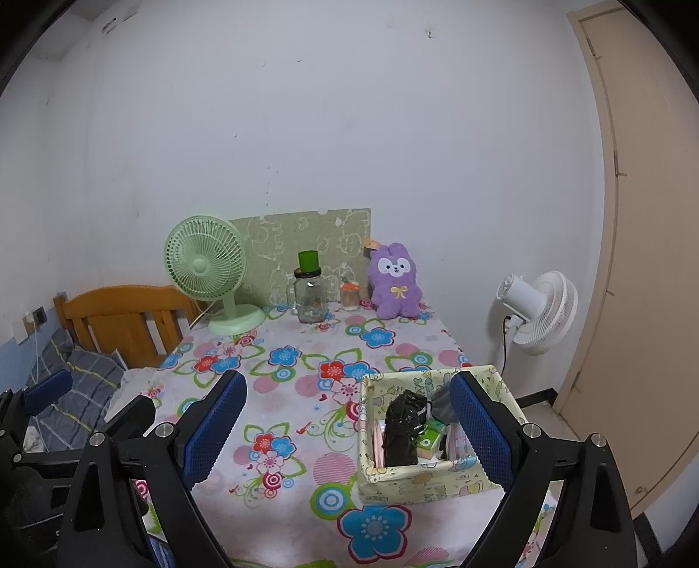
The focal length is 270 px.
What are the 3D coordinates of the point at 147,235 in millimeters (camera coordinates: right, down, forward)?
(-680, -220, 712)

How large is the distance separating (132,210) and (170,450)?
98.7cm

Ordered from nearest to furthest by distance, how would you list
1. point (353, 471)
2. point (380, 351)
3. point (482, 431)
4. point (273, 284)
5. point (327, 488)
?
point (482, 431) < point (327, 488) < point (353, 471) < point (380, 351) < point (273, 284)

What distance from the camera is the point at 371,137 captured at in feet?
2.185

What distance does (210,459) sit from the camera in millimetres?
71

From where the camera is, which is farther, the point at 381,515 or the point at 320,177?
the point at 320,177

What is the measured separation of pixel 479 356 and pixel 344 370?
700mm

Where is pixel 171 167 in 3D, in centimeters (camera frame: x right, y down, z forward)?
(-55.4, -41.9, 64.2)

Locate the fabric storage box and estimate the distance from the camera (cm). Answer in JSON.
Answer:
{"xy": [406, 478], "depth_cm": 21.1}

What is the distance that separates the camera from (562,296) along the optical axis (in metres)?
0.598

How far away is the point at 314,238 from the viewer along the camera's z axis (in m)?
0.772

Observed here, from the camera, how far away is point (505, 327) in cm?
75.3

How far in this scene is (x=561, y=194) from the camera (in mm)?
730

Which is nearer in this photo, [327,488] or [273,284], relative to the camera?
[327,488]

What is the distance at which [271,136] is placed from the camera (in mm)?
646

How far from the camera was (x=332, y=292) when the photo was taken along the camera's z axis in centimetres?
83.8

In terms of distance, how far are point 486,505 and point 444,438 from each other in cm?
11.4

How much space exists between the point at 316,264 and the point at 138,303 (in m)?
0.698
